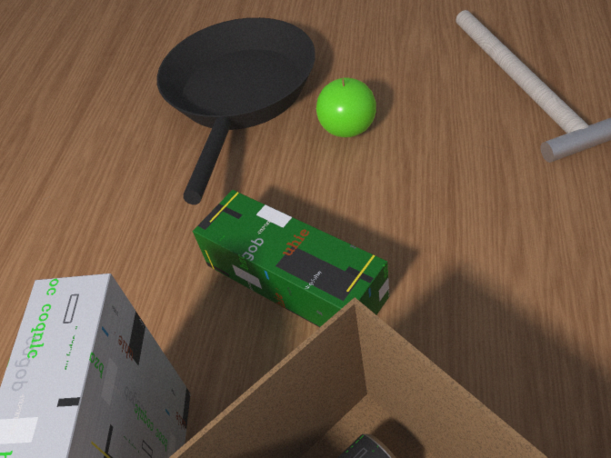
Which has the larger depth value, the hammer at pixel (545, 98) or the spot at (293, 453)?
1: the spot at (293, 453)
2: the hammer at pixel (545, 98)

2

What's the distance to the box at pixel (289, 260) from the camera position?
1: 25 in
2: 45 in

1

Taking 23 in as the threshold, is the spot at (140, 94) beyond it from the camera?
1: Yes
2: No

1

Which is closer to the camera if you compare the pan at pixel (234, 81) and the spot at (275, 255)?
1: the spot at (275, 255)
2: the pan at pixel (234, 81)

1

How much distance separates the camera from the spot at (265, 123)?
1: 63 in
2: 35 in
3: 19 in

2

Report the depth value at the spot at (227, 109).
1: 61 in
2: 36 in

2

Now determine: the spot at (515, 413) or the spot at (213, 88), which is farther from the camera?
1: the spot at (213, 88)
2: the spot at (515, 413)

1

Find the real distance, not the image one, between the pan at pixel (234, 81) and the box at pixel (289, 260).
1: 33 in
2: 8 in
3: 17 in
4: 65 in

3

